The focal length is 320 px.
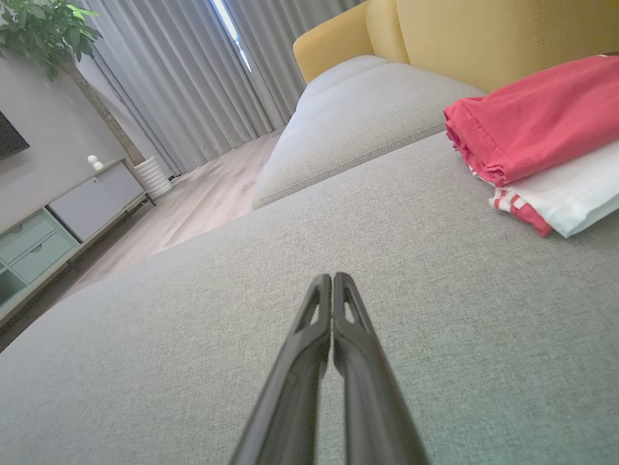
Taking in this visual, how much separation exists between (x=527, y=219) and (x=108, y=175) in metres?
3.12

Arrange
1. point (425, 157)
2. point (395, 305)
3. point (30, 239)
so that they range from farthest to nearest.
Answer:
point (30, 239), point (425, 157), point (395, 305)

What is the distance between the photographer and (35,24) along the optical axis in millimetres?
2628

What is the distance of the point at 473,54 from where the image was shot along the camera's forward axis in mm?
696

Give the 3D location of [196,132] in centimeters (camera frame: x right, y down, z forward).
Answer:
(-129.7, -115.5, 385.4)

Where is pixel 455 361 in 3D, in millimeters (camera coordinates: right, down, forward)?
(77, 68, 159)

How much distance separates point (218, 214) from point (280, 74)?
85.92 inches

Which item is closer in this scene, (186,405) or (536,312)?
(536,312)

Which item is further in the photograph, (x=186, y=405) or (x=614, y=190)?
(x=186, y=405)

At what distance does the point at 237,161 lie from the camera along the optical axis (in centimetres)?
310.5

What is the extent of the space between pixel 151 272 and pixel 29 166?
283.1 cm

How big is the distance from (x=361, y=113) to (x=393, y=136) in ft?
0.59

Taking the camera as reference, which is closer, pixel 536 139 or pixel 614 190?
pixel 614 190

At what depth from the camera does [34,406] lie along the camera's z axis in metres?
0.30

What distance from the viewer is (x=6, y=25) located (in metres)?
2.63

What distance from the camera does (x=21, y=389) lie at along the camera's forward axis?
0.34 m

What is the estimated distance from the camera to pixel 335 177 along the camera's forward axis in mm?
461

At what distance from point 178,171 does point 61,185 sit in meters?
1.51

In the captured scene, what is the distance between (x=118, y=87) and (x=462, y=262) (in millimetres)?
4386

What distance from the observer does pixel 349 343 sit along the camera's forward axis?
73 mm

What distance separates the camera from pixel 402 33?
1.47 metres

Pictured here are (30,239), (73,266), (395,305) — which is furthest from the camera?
(73,266)

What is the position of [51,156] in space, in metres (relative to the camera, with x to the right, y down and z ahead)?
(-2.085, -0.610, 2.684)
